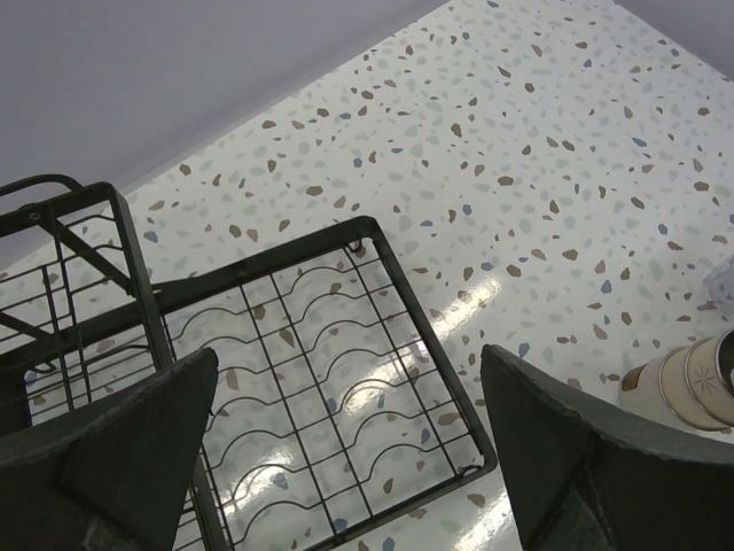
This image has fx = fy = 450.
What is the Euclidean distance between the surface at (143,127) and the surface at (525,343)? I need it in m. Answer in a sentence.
That's roughly 0.525 m.
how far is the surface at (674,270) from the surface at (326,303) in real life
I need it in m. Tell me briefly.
Straight line: 0.431 m.
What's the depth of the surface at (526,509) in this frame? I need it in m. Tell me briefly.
Estimated at 0.108 m.
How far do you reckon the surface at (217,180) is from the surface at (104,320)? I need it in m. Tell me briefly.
Straight line: 0.225 m.
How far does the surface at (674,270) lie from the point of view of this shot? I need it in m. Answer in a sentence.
I'd estimate 0.548 m.
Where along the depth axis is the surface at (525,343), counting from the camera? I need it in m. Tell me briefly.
Looks like 0.509 m.
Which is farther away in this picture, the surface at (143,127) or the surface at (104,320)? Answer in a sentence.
The surface at (143,127) is the more distant one.
